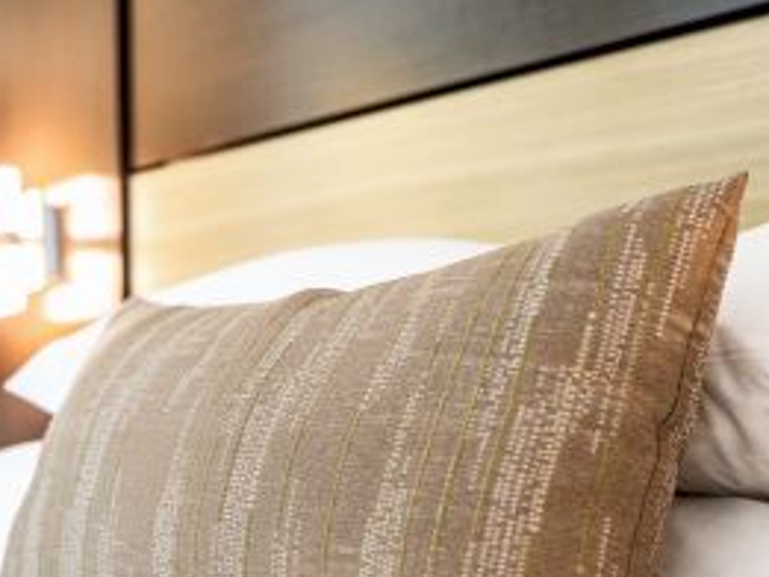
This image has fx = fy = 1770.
What is the depth separation between the spot at pixel (522, 281) and the wall lamp at (42, 245), the farther of the two? (in m)
Answer:
1.13
What's the distance from my viewpoint to the white pillow at (240, 292)? (in m)
Answer:
1.71
Tell me how far into the scene the brown decorative pillow at (387, 496) sits, measured from the camera. (in m)
Answer:
1.18
How much distance separates the camera from the spot at pixel (204, 469)? (in m)
Answer:
1.27
what is distance of the spot at pixel (746, 557) to the camera
(in m)
Answer:
1.24
Depth reading at the spot at pixel (643, 266)? (in m)
Answer:
1.18
